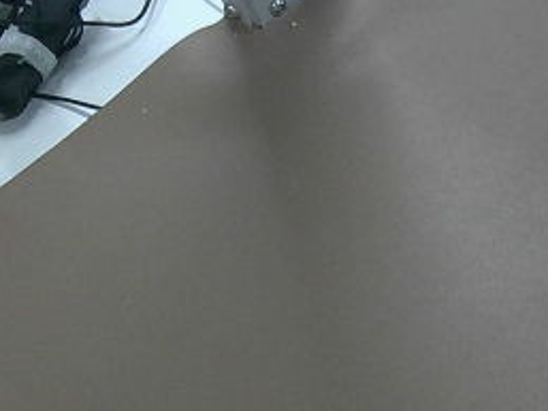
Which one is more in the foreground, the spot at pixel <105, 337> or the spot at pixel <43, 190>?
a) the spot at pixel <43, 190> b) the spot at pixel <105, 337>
b) the spot at pixel <105, 337>
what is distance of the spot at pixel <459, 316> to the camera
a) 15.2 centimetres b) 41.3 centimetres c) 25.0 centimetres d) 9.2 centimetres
b) 41.3 centimetres
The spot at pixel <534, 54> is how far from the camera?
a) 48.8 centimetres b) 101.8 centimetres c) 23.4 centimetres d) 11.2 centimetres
a) 48.8 centimetres
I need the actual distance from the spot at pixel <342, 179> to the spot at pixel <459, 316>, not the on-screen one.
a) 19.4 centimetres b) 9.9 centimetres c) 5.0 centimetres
b) 9.9 centimetres
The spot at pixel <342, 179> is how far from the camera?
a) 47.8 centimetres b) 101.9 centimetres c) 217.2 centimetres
a) 47.8 centimetres
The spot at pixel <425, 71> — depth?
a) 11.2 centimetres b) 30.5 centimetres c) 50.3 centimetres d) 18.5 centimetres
c) 50.3 centimetres
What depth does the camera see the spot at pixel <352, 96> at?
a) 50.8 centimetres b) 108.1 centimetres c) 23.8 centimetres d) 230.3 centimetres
a) 50.8 centimetres
